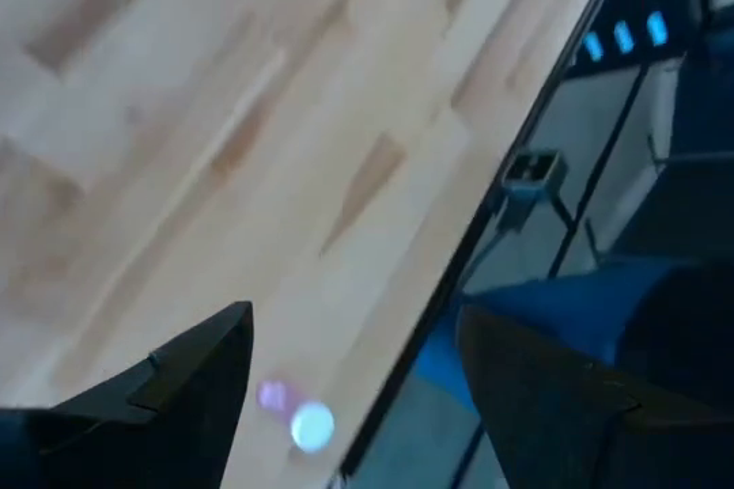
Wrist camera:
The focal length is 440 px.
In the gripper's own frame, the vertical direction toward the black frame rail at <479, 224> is down.
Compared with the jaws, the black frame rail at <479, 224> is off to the right.
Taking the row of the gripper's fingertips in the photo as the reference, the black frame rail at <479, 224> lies above it.
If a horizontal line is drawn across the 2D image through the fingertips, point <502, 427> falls below it.
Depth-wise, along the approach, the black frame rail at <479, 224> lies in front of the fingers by 31.4 cm.
